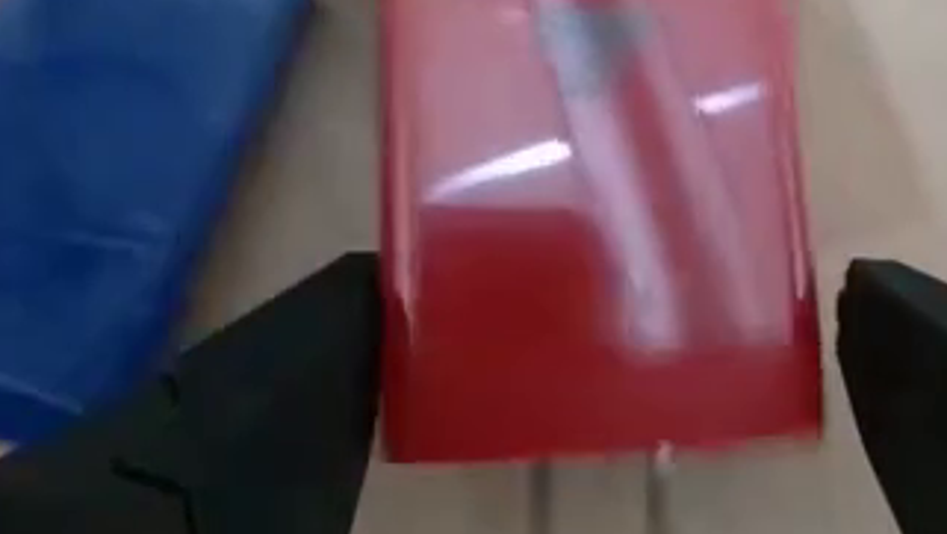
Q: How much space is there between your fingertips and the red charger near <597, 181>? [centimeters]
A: approx. 2.1 centimeters
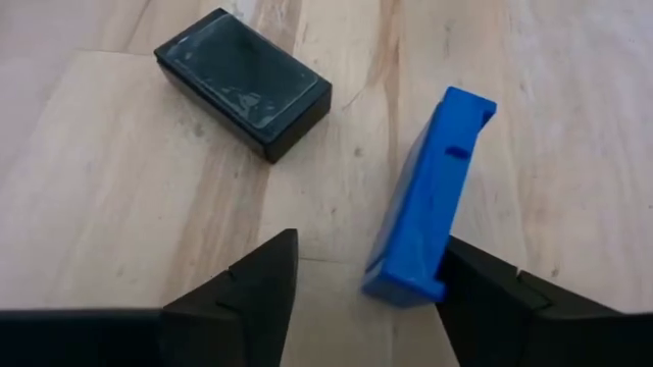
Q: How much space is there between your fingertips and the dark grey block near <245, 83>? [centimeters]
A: approx. 6.7 centimeters
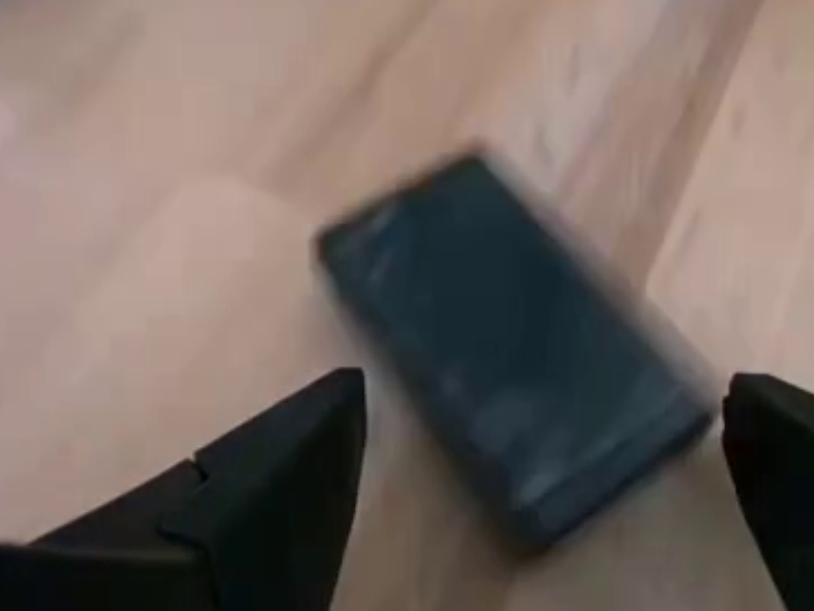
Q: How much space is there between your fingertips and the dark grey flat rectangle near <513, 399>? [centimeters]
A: approx. 1.2 centimeters
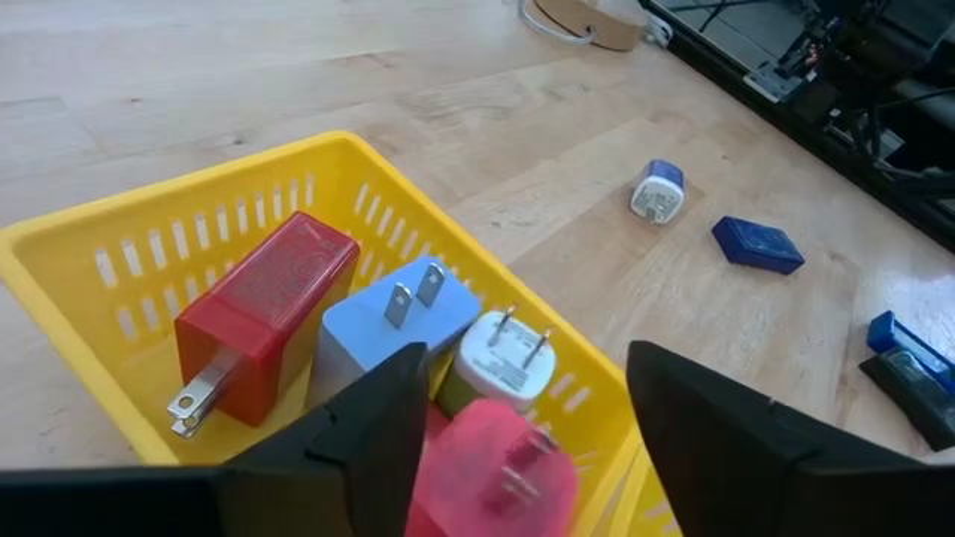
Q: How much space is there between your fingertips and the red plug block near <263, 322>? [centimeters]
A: approx. 7.6 centimeters
